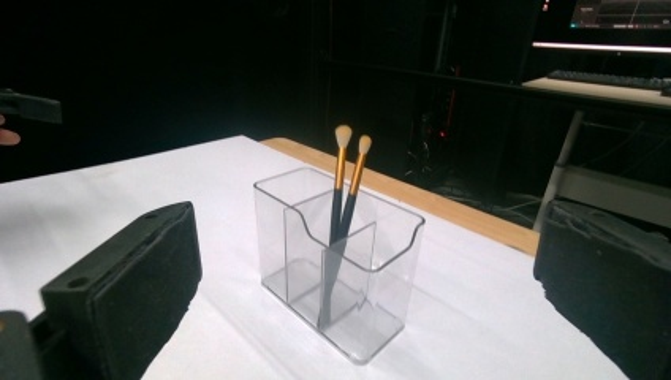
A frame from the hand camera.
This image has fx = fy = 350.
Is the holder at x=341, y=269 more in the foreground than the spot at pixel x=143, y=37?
Yes
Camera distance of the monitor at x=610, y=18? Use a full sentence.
Relative to the camera, the monitor at x=610, y=18 sits at a depth of 124.5 cm.
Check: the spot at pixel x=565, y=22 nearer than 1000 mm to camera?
No
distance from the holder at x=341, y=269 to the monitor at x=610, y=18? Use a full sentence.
The holder at x=341, y=269 and the monitor at x=610, y=18 sit about 158.0 cm from each other.
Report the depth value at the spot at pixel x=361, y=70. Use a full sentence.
Looking through the camera, the spot at pixel x=361, y=70 is about 136.7 cm away.
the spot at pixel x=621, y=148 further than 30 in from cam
Yes
